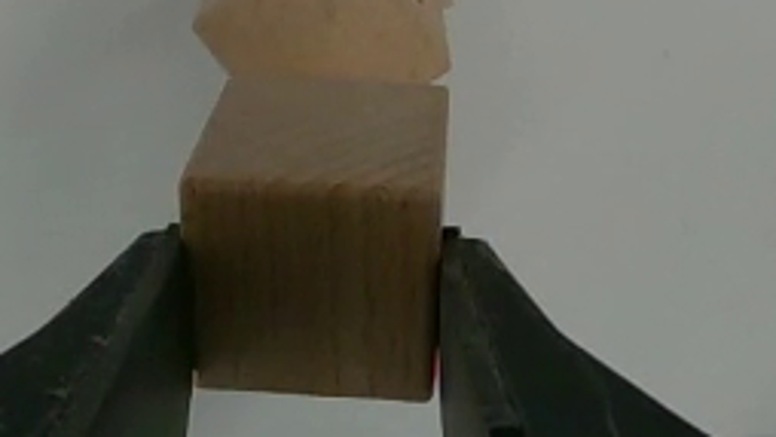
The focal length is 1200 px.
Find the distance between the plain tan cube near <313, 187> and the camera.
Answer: 14.1 centimeters.
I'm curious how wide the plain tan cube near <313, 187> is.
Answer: 3.0 centimeters.
